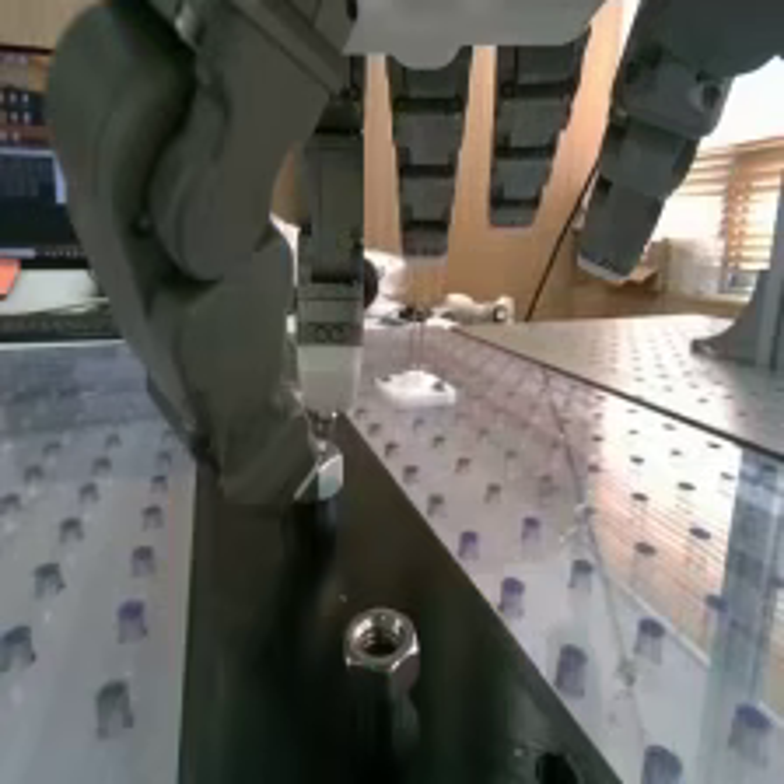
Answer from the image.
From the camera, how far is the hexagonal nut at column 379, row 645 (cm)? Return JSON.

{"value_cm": 8.8}

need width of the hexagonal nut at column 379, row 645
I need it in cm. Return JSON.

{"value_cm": 1.3}

